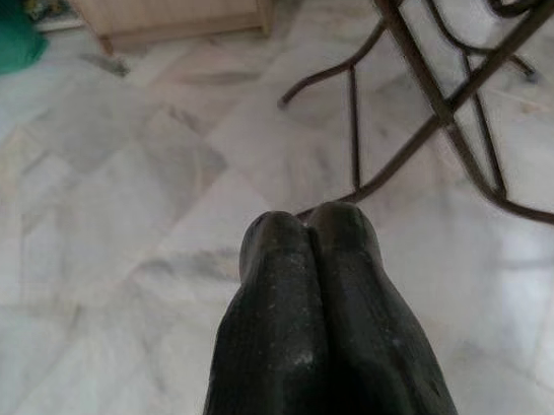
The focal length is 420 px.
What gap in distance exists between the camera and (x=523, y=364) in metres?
0.696

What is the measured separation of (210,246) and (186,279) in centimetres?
9.2

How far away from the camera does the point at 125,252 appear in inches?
38.06

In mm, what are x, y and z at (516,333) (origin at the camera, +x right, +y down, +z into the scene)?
(430, 226, 724)

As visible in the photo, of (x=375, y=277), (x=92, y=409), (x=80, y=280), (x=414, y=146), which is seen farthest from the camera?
(x=80, y=280)

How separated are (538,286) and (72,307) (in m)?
0.968

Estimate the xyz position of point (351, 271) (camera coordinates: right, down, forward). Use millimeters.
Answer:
(13, 11, 70)

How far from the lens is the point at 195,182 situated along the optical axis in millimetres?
1051

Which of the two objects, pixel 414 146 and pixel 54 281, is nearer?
pixel 414 146

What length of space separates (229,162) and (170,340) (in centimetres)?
46.3

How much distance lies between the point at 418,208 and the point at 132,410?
70.6 centimetres

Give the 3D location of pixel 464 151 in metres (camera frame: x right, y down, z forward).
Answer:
(0.291, -0.087, 0.629)

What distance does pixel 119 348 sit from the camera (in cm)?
84.1

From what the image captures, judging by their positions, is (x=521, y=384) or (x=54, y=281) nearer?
(x=521, y=384)

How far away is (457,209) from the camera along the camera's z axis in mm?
862

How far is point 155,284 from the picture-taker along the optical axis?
906mm

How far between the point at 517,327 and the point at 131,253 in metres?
0.822

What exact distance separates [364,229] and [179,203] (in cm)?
97.1

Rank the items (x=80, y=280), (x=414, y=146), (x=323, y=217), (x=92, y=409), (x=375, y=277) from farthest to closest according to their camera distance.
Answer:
(x=80, y=280)
(x=92, y=409)
(x=414, y=146)
(x=323, y=217)
(x=375, y=277)

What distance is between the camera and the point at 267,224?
3.48 inches

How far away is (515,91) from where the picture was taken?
102.5 centimetres

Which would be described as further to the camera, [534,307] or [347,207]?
[534,307]

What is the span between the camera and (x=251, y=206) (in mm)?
966
